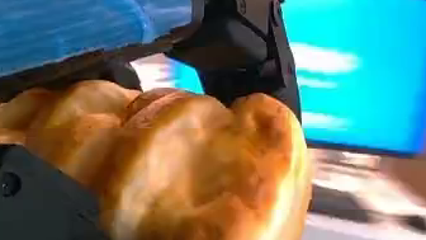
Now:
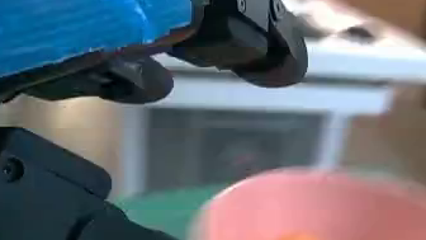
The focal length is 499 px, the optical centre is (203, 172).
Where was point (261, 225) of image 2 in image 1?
out of view
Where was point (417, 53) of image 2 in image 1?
out of view
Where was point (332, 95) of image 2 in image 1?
out of view
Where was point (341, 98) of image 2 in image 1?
out of view
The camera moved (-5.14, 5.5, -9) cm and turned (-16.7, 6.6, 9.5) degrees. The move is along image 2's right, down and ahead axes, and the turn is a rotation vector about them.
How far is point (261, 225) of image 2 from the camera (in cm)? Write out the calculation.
Match in image 1: out of view, so can't triangulate
Depth ≈ 37.0 cm
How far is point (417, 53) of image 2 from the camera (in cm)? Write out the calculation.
Match in image 1: out of view, so can't triangulate
Depth ≈ 108.9 cm
